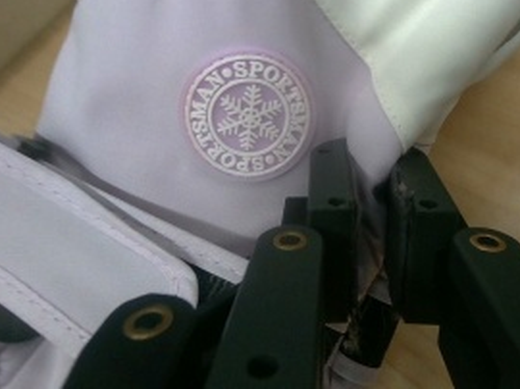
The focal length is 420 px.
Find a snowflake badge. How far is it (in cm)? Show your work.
Pixel: (247, 112)
Endpoints: (185, 115), (311, 115)
Size in pixels = 311 - 185 = 126 px
Physical size ~ 2.7 cm
Depth = focal length * physical size / size in pixels = 420 * 2.7 / 126 = 9.0 cm
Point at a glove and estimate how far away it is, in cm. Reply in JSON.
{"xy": [270, 39], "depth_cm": 8.8}
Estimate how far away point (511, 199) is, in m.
0.15
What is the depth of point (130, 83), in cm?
9.1
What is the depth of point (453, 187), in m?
0.15
